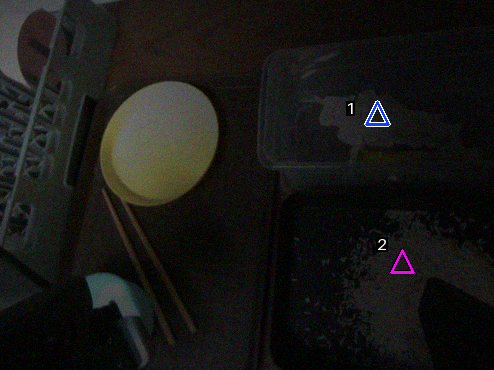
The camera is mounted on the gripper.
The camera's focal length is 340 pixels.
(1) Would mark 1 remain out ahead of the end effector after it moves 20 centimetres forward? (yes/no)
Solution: yes
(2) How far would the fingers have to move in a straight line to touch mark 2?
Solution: 31.0 centimetres
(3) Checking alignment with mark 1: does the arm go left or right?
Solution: right
